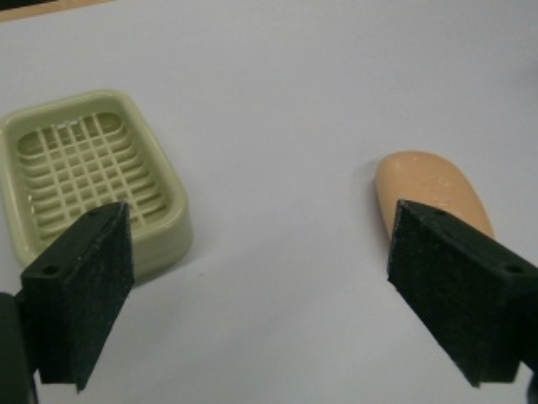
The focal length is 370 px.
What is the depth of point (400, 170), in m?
0.22
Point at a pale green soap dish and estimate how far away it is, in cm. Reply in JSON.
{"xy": [81, 159], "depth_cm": 22.0}
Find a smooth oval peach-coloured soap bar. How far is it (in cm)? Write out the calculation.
Pixel: (417, 177)
Edge pixels: (377, 194), (476, 194)
Apparent span = 476 - 377 = 99 px
Actual span ≈ 5.5 cm
Distance from the camera = focal length * actual span / apparent span = 370 * 5.5 / 99 = 20.6 cm
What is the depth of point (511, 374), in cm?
6.9
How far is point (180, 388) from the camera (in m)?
0.16
